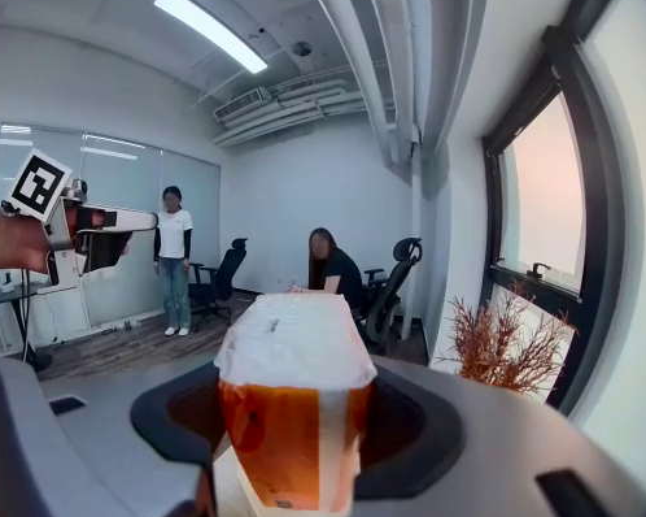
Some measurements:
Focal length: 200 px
**So how far away from us is the surface at (274,107) in this picture? Report lengths in m.**
around 2.20 m

**How much distance separates the camera from the surface at (269,242)? Report lengths in m.**
around 3.08 m

**From where this photo was taken, how far away is the surface at (205,181)? Report lengths in m.**
around 2.84 m

**What's the distance between the surface at (200,130) and the surface at (205,181)? Report lengths in m.**
around 0.88 m

